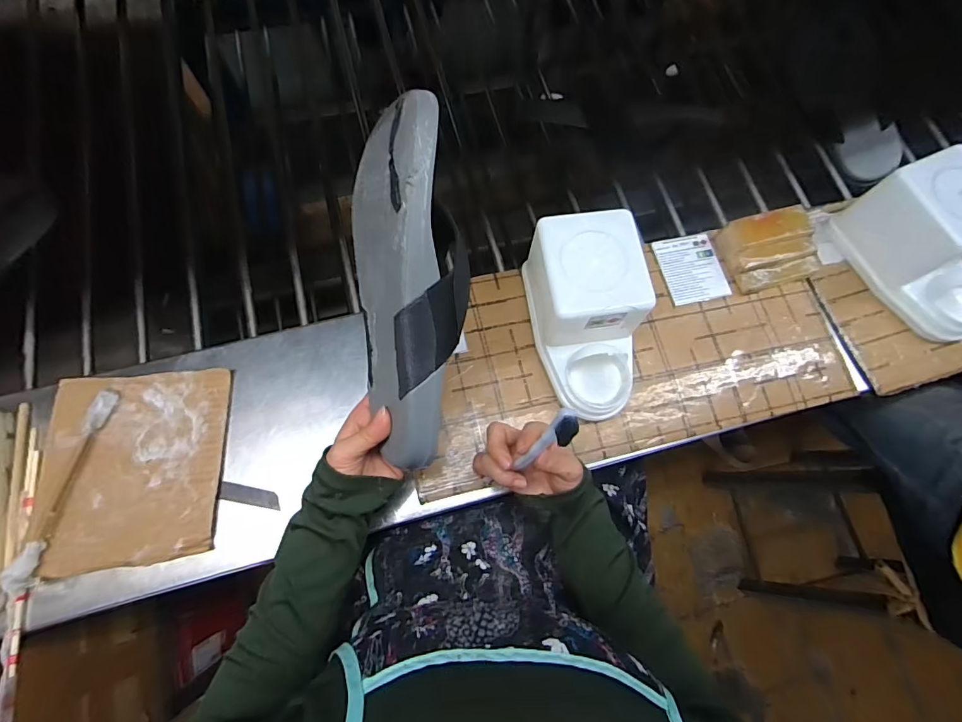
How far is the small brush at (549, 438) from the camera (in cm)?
35.4
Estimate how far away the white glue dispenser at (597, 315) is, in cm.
46.6
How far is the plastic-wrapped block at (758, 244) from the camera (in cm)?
53.8
